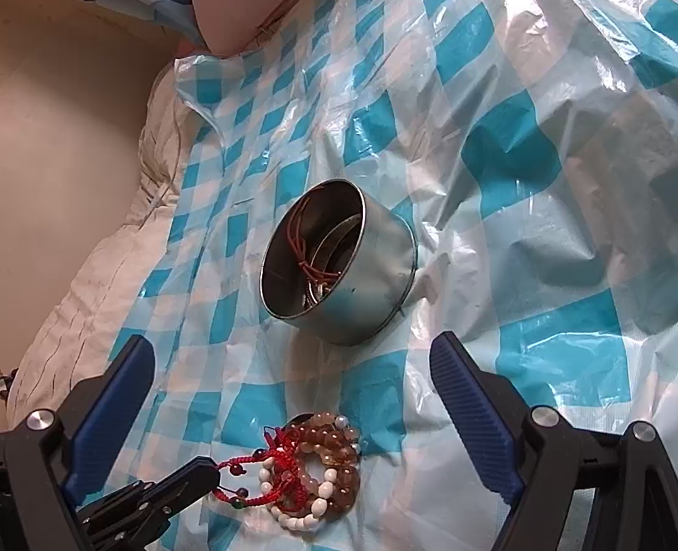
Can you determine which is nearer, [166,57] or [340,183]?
[340,183]

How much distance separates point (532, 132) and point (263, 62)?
728 millimetres

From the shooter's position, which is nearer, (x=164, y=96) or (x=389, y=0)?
(x=389, y=0)

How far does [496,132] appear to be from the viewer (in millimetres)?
183

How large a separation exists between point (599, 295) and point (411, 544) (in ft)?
0.409

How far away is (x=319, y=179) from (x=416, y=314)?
6.77 inches

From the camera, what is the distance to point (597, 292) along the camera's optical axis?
13.5cm

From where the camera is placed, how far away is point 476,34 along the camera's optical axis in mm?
210

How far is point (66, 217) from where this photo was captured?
78.9 centimetres

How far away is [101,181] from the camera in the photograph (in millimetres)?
872

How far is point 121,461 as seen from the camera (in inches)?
14.65

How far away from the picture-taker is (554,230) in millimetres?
154

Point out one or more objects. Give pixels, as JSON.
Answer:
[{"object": "red cord bracelet", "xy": [252, 464]}]

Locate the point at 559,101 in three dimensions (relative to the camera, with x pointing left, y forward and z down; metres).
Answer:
(-0.102, 0.142, -0.074)

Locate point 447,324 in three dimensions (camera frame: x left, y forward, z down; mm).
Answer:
(-55, 190, 25)

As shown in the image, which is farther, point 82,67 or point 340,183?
point 82,67

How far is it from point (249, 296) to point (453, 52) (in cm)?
27.6

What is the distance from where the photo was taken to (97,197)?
0.857 meters
